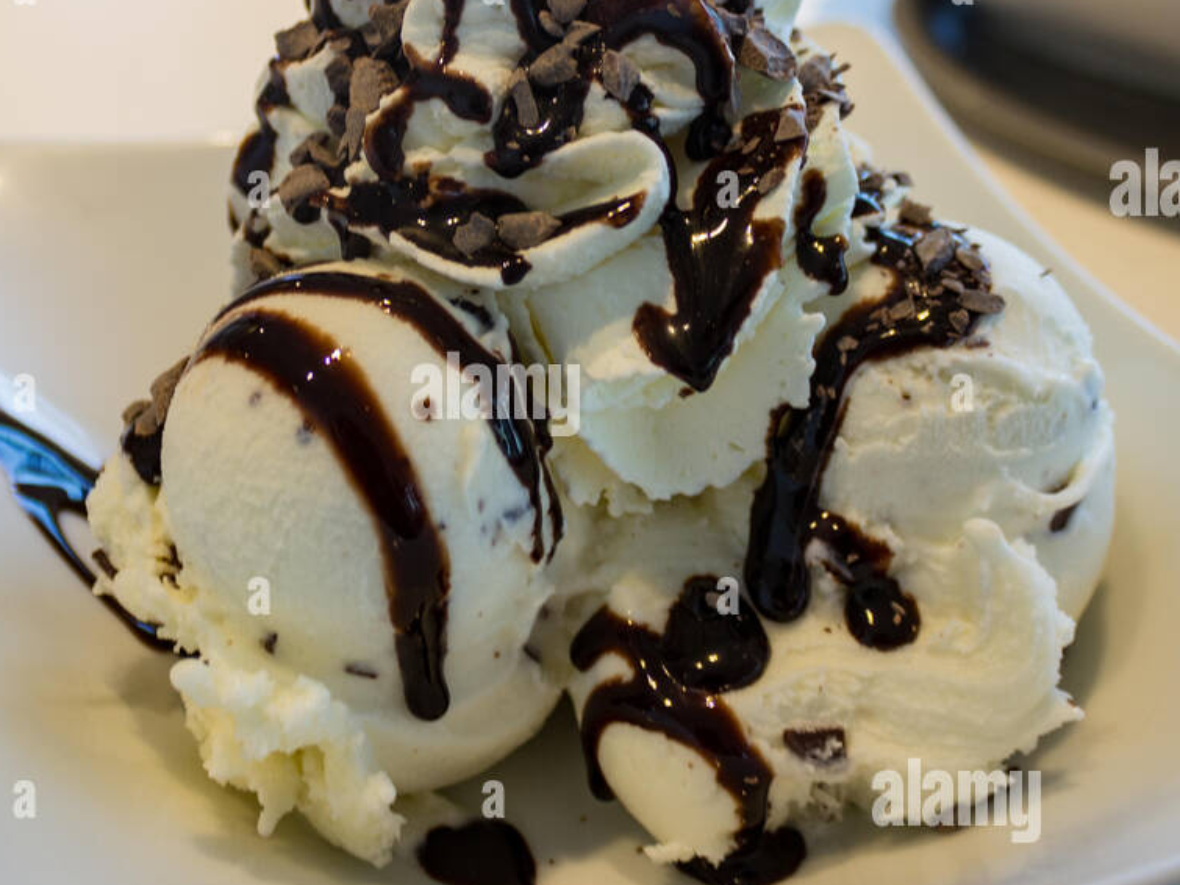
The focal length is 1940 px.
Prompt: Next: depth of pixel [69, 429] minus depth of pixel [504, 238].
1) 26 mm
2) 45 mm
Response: 2) 45 mm

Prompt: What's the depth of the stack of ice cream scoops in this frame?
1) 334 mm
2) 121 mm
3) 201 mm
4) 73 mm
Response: 3) 201 mm

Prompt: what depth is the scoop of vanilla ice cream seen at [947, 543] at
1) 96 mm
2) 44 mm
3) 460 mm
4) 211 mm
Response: 4) 211 mm

